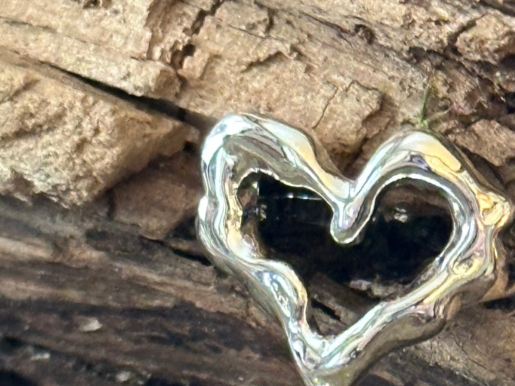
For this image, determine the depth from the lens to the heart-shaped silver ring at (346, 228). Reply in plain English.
The camera's distance to the heart-shaped silver ring at (346, 228) comes out to 8.4 cm.
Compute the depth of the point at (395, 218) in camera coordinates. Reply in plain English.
The distance between the lens and the point at (395, 218) is 9.2 cm.
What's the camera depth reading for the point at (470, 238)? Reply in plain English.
From where the picture was taken, the point at (470, 238) is about 8.4 cm away.
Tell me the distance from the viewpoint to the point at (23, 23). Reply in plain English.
The scene depth at the point at (23, 23) is 8.9 cm.
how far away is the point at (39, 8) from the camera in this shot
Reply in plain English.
From the lens, the point at (39, 8) is about 8.9 cm away.
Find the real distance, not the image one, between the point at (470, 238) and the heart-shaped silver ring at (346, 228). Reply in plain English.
Between the point at (470, 238) and the heart-shaped silver ring at (346, 228), the distance is 0.9 cm.
